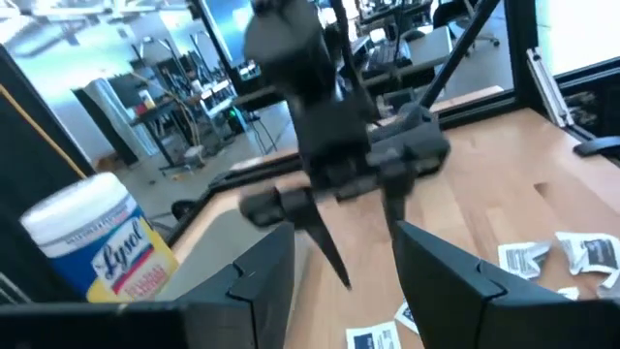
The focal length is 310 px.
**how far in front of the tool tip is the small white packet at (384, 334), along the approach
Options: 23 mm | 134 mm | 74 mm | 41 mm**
134 mm

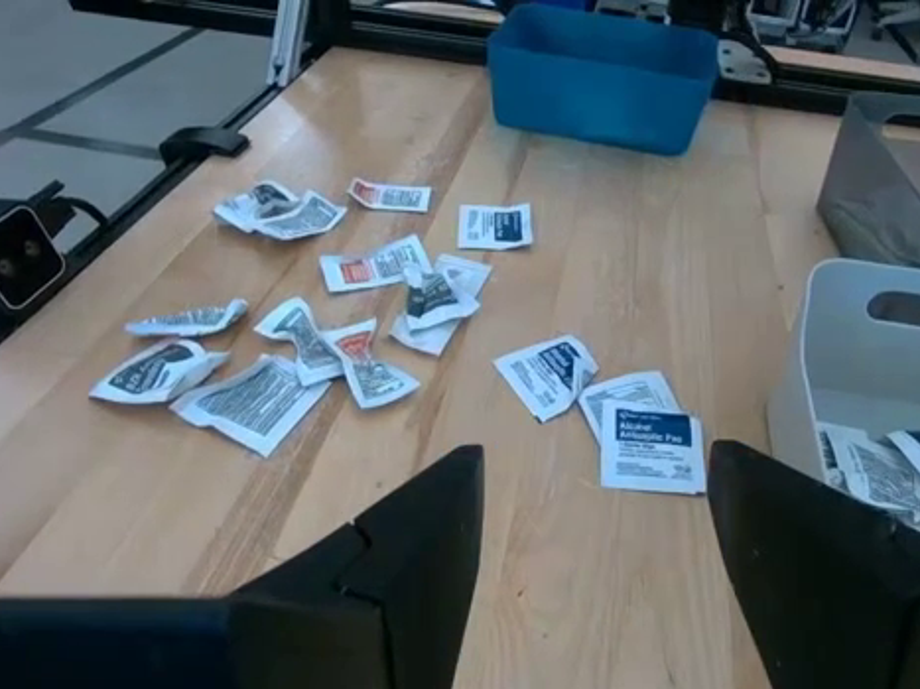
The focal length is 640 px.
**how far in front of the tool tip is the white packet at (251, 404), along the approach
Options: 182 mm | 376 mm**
182 mm

